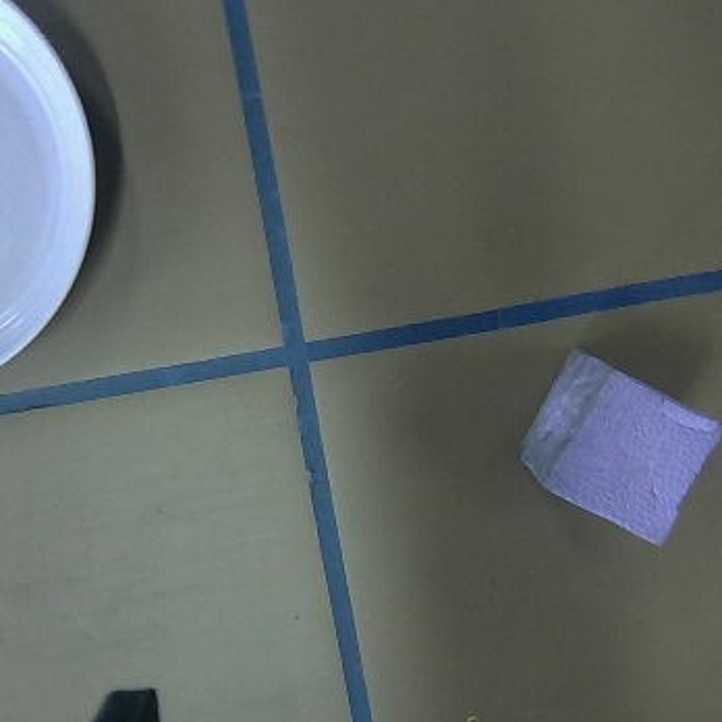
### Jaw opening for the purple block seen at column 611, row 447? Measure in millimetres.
I'd put it at 75 mm.

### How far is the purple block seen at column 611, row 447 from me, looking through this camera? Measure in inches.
Roughly 15.8 in.

